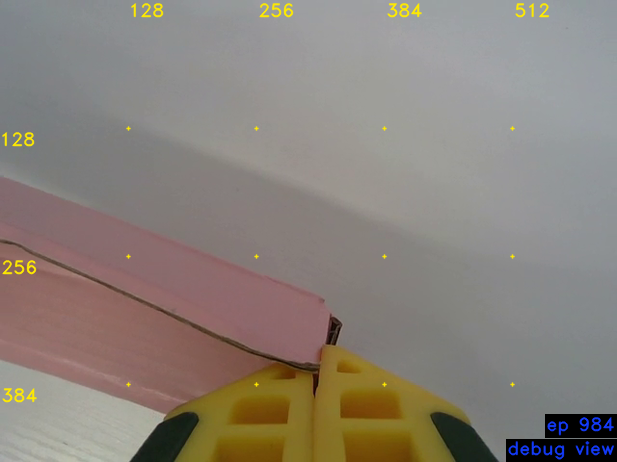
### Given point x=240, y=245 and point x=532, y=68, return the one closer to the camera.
point x=240, y=245

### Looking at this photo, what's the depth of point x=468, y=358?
about 21.0 cm

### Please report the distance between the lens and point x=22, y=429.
about 19.1 cm

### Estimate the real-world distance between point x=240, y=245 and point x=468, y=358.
about 14.5 cm

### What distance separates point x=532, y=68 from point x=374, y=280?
about 20.1 cm

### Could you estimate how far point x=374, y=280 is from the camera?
about 22.1 cm

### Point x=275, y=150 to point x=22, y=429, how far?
about 20.5 cm

